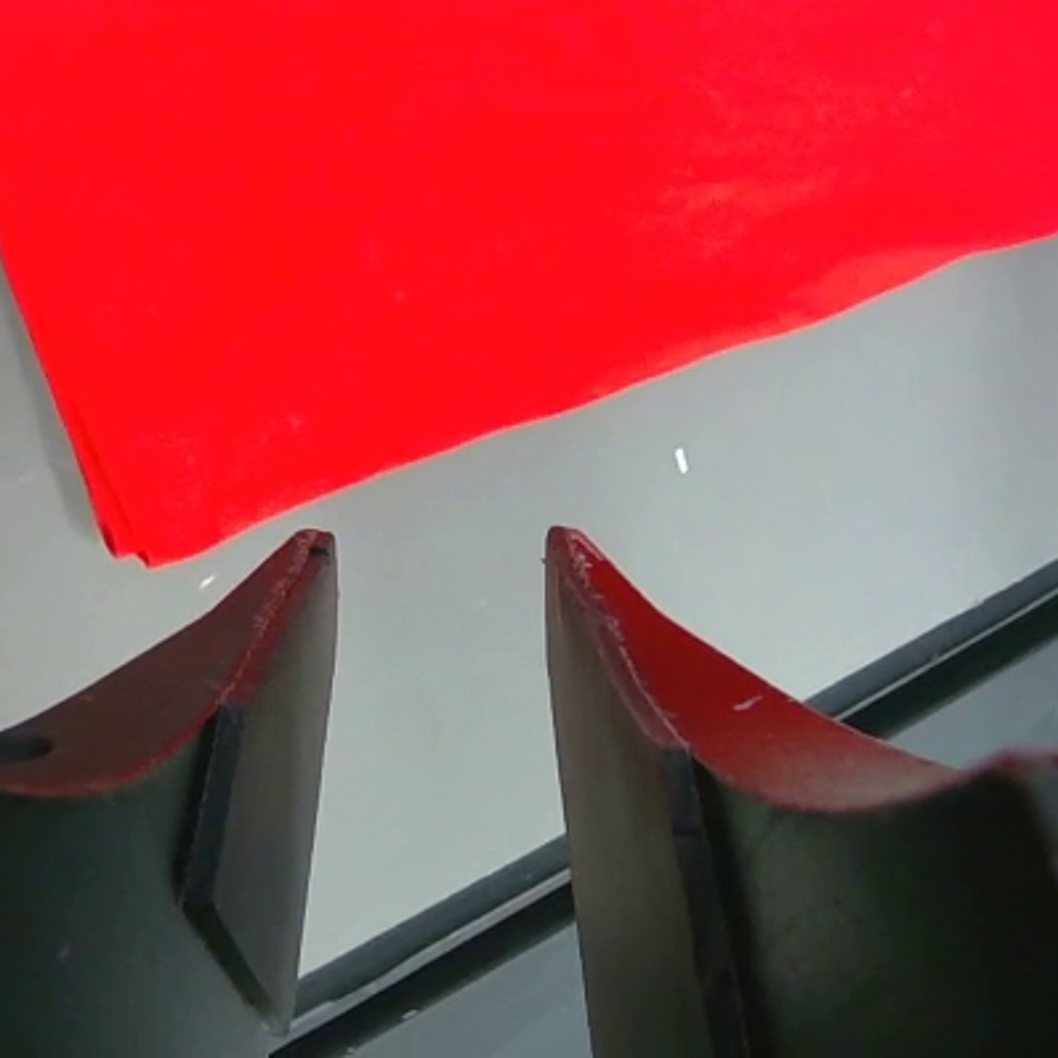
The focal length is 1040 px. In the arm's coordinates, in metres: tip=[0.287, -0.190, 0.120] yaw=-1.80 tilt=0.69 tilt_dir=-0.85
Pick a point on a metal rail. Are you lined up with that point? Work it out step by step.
Metal rail: at (1056, 607)
Where the gripper would land if lowered straight down: (249, 379)
Gap right in the picture: about 0.337 m
Gap up in the picture: about -0.146 m
Picture right, in the arm's axes = (cos(yaw), sin(yaw)) = (cos(-1.80), sin(-1.80)) = (-0.227, -0.974)
Picture up, in the arm's axes = (-sin(yaw), cos(yaw)) = (0.974, -0.227)
Move = gap right * picture right + gap up * picture up = 0.337 * (-0.227, -0.974) + (-0.146) * (0.974, -0.227) = (-0.219, -0.295) m
Goal = tip + move = (0.287, -0.190) + (-0.219, -0.295) = (0.068, -0.485) m
Length of the move = sqrt((-0.219)^2 + (-0.295)^2) = 0.367 m
Lined up (within 0.02 m)? 0.367 >= 0.02, so no
